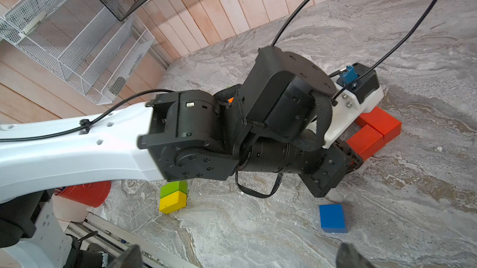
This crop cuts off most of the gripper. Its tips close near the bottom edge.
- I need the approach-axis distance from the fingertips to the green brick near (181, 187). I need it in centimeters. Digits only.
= 31.3
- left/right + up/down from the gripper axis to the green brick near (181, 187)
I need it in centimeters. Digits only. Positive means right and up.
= -14.2, -21.1
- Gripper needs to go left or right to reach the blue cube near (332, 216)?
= right
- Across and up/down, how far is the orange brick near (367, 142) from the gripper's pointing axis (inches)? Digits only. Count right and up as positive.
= +7.6, -1.8
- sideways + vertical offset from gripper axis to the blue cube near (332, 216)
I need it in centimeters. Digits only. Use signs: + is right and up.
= +12.7, -12.2
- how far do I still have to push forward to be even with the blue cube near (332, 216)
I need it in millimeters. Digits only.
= 145
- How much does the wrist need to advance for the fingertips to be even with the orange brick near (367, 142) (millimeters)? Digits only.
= 210
